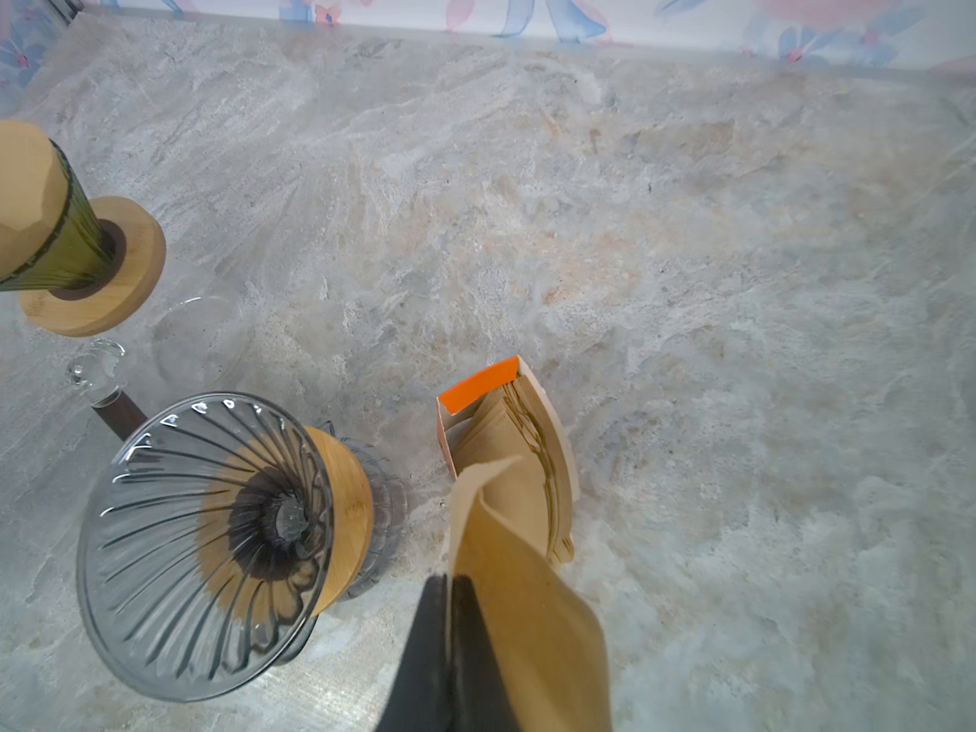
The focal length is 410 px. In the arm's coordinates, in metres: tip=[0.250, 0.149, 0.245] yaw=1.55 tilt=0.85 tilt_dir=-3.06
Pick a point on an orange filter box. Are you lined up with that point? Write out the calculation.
Orange filter box: at (478, 388)
Spot straight below the gripper: (475, 557)
Error right in the image ≈ 0.008 m
Error up in the image ≈ 0.088 m
Image right, in the arm's axes = (cos(yaw), sin(yaw)) = (cos(1.55), sin(1.55)) = (0.021, 1.000)
Image up, in the arm's axes = (-sin(yaw), cos(yaw)) = (-1.000, 0.021)
Move = error right · image right + error up · image up = 0.008 · (0.021, 1.000) + 0.088 · (-1.000, 0.021) = (-0.088, 0.010) m
Target = tip + move = (0.250, 0.149) + (-0.088, 0.010) = (0.162, 0.159) m
Length of the move = √((-0.088)² + 0.010²) = 0.089 m
Lined up (within 0.02 m)? 0.089 ≥ 0.02, so no
